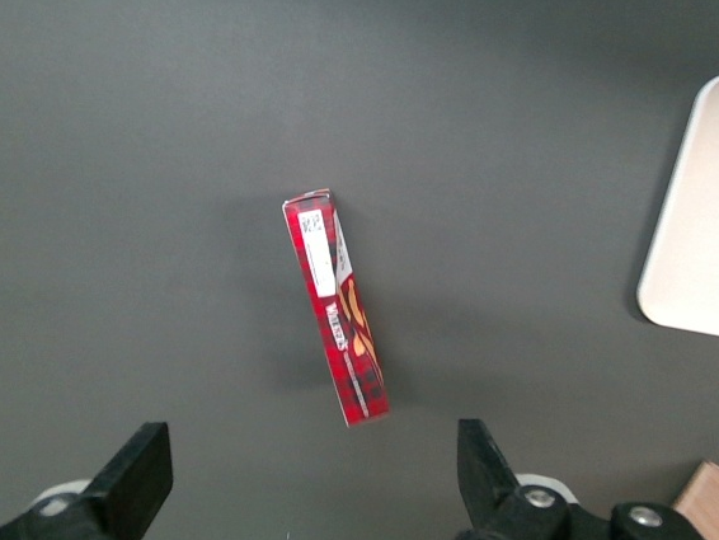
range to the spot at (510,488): 11.2 centimetres
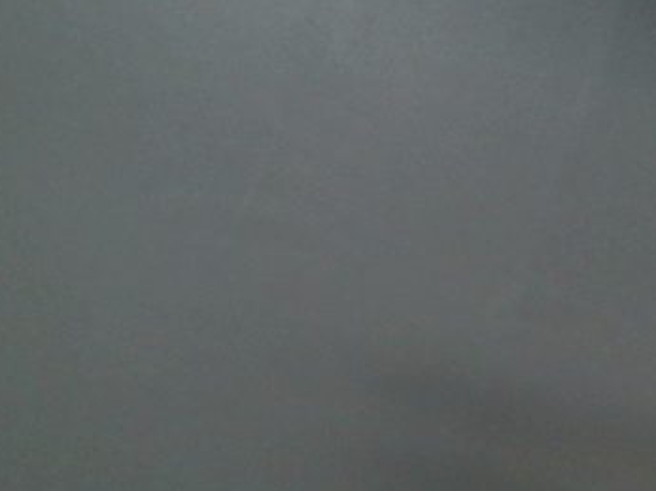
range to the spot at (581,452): 64.9 centimetres
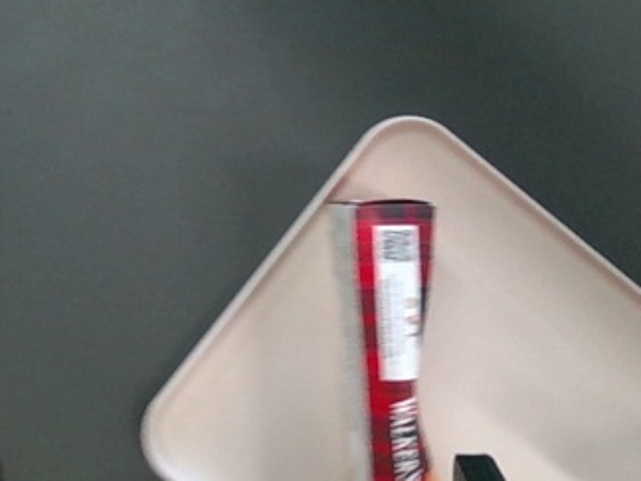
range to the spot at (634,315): 48.5 centimetres
